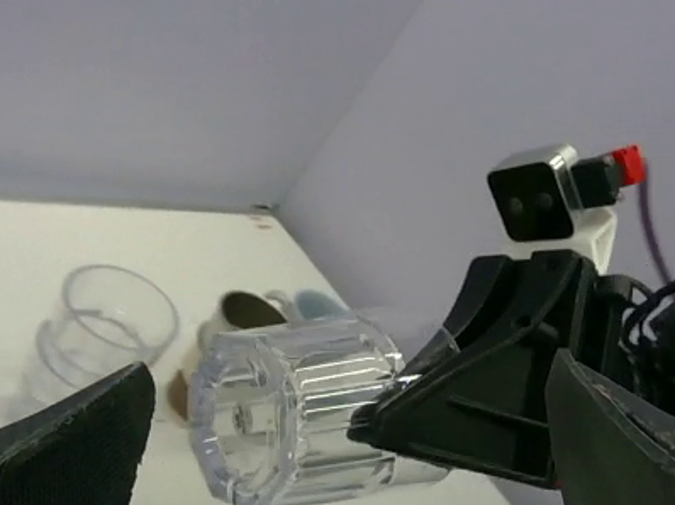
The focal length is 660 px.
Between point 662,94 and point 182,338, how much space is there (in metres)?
0.612

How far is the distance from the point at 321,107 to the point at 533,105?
0.306 meters

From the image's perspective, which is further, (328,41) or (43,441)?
(328,41)

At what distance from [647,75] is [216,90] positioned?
0.518 m

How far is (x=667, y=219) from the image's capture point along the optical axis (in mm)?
757

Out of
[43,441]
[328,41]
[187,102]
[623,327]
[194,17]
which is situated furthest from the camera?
[328,41]

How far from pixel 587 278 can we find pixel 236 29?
0.611 metres

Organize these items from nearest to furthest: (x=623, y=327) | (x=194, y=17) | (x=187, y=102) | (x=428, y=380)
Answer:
(x=428, y=380)
(x=623, y=327)
(x=194, y=17)
(x=187, y=102)

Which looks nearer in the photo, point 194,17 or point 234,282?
point 194,17

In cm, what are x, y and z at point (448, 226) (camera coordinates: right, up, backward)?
(15.7, 3.6, -93.0)

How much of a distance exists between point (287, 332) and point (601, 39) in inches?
27.98

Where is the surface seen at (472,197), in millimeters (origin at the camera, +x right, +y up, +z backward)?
(187, 75, -909)

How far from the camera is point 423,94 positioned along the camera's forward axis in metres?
0.955

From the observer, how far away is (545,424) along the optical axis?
252mm

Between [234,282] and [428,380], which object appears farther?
[234,282]

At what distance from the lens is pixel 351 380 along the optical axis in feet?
0.793

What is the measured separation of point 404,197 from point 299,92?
0.685 feet

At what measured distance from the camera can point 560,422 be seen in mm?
133

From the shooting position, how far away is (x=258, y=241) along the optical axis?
0.956 meters

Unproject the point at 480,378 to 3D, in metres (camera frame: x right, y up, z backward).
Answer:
(0.056, -0.049, -0.250)

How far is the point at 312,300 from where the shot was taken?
2.408ft

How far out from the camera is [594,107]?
80.9 cm

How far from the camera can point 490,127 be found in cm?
89.3
